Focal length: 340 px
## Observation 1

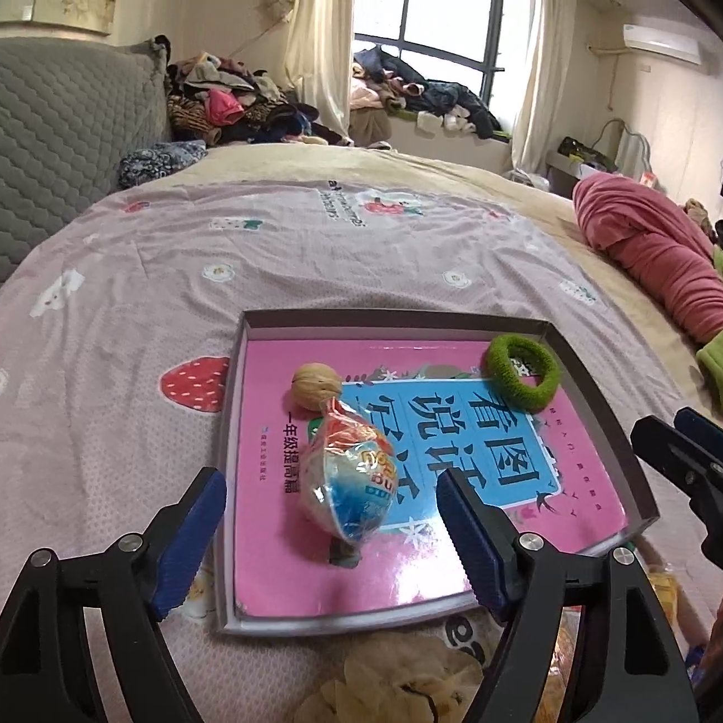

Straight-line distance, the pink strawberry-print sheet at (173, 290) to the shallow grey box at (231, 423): 0.196 metres.
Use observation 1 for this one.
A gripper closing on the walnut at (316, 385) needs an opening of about 0.033 metres.
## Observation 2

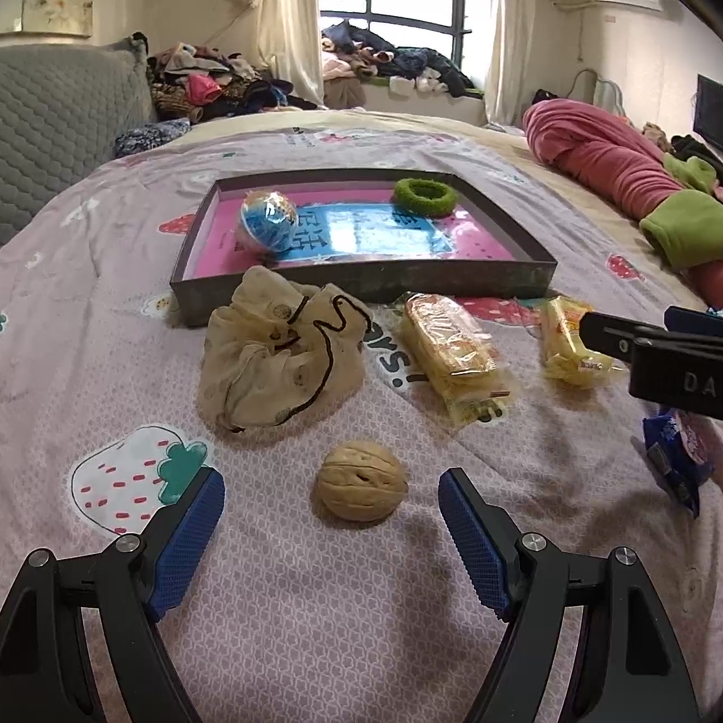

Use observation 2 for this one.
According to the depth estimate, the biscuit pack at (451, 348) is 0.165 metres from the camera.
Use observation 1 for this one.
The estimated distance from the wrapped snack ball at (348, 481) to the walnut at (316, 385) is 0.082 metres.
